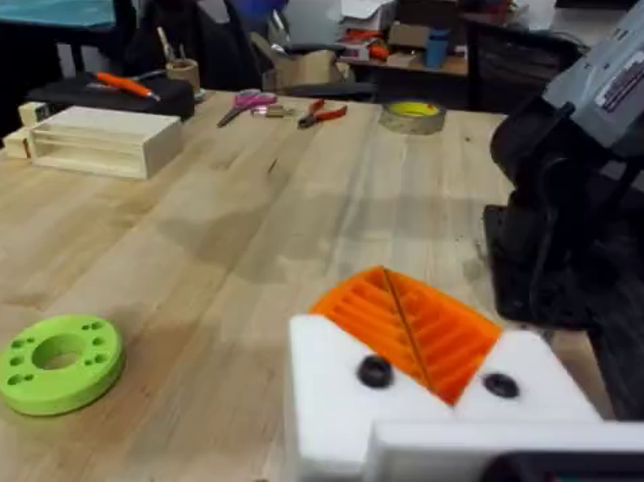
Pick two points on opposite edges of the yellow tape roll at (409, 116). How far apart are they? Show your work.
True size ≈ 10.2 cm
Edges: (381, 118), (444, 118)
Size in pixels = 444 − 381 = 63 px
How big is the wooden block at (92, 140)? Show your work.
True size ≈ 20.8 cm
Edges: (30, 133), (179, 150)
Size in pixels = √((179 − 30)² + (150 − 133)²) = 150 px
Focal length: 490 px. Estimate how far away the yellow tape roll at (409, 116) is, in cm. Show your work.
Depth = focal length × true size ÷ size in pixels = 490 × 10.2 ÷ 63 = 79.3 cm
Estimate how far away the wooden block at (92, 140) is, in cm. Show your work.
Depth = focal length × true size ÷ size in pixels = 490 × 20.8 ÷ 150 = 67.9 cm
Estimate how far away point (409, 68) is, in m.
1.887
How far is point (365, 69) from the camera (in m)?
1.969
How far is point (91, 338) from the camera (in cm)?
37.5
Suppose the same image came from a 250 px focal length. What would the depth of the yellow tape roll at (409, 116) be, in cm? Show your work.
Depth = focal length × true size ÷ size in pixels = 250 × 10.2 ÷ 63 = 40.5 cm
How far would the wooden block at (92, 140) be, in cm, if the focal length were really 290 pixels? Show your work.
Depth = focal length × true size ÷ size in pixels = 290 × 20.8 ÷ 150 = 40.2 cm
